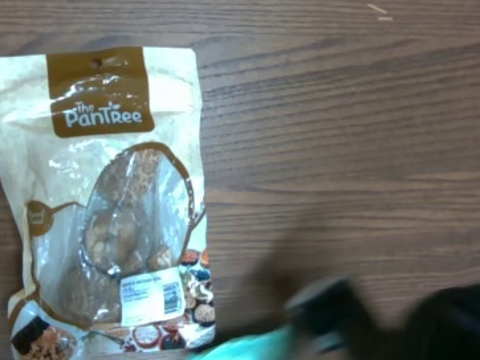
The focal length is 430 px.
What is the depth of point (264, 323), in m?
0.359
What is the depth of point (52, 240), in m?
0.291
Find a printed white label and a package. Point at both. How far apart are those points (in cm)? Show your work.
Printed white label: at (153, 290), depth ≈ 31.5 cm
Package: at (93, 111), depth ≈ 29.6 cm
Difference in the image plane ≈ 13.4 cm
Depth difference = 31.5 - 29.6 = 1.9 cm
Total distance = sqrt(difference in the image plane^2 + depth difference^2) = sqrt(13.4^2 + 1.9^2) = 13.5 cm
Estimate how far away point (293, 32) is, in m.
0.354
